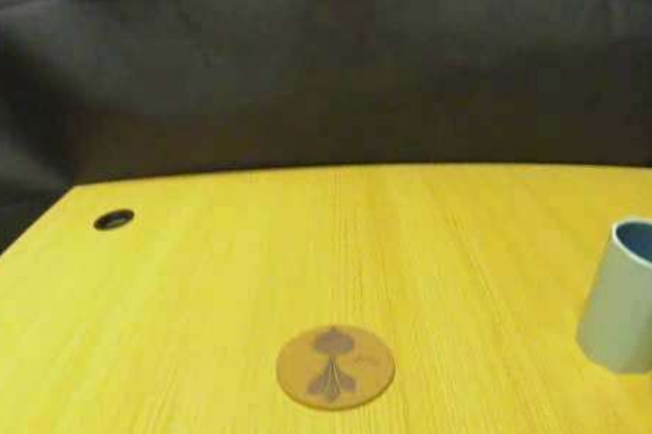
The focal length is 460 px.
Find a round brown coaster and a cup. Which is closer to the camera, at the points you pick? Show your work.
Round brown coaster: pixel (335, 363), depth ≈ 32.7 cm
Cup: pixel (638, 332), depth ≈ 28.0 cm
Depths: 28.0 < 32.7
Closer: cup
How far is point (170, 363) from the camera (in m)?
0.327
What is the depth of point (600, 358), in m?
0.311
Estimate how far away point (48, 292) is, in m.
0.395
